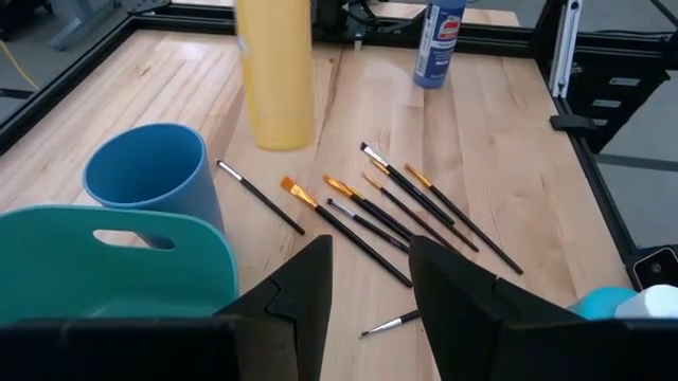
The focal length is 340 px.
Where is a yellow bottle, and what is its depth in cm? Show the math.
Location: (273, 21)
Edges: (244, 76), (312, 72)
Apparent size = sqrt((312 - 244)^2 + (76 - 72)^2) = 68 px
Real size ≈ 4.6 cm
Depth = focal length * real size / apparent size = 340 * 4.6 / 68 = 23.0 cm
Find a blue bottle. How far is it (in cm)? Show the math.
Location: (436, 43)
Edges: (421, 37), (454, 46)
Apparent size = sqrt((454 - 421)^2 + (46 - 37)^2) = 34 px
Real size ≈ 4.7 cm
Depth = focal length * real size / apparent size = 340 * 4.7 / 34 = 47.0 cm
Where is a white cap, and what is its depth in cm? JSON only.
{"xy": [653, 305], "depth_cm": 15.0}
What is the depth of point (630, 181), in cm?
147.6
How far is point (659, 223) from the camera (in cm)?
133.5
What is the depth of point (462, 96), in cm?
51.3
